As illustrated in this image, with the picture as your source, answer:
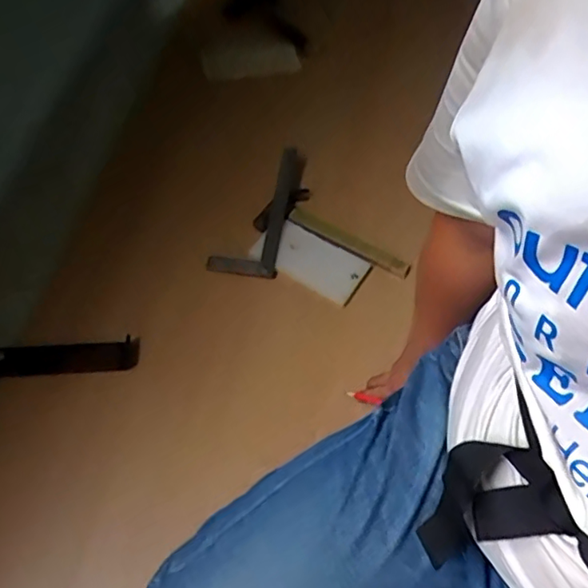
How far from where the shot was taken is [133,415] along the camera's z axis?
3.087 ft

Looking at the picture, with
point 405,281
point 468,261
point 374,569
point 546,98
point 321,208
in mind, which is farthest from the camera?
point 321,208

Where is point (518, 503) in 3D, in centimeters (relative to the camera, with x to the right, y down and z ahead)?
(14.7, 13.8, 36.3)

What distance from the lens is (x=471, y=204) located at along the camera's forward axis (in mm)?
441

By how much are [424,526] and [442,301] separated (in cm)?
27.3

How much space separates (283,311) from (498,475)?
64.6 cm

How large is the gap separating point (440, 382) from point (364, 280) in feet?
1.732

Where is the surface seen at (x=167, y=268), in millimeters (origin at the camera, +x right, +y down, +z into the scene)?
(-315, -65, 1377)

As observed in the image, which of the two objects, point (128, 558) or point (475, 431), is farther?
point (128, 558)

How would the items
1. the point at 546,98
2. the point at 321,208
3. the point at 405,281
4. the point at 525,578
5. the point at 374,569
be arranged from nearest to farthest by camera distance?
the point at 546,98 → the point at 525,578 → the point at 374,569 → the point at 405,281 → the point at 321,208

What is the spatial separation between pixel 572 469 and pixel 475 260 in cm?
31.1

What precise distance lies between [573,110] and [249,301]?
2.529ft

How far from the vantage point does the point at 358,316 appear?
3.380ft

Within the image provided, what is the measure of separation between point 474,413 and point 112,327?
3.479 ft

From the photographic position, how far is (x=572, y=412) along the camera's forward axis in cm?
31.4

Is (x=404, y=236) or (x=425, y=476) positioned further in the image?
(x=404, y=236)

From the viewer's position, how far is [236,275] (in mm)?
1010

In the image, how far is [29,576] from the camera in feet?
2.932

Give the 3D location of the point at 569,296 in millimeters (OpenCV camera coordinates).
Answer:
(141, 1, 283)

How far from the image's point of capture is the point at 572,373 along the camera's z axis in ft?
1.002

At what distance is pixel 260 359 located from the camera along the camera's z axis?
38.35 inches

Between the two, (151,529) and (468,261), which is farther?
(151,529)

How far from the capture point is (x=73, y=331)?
123.4 centimetres
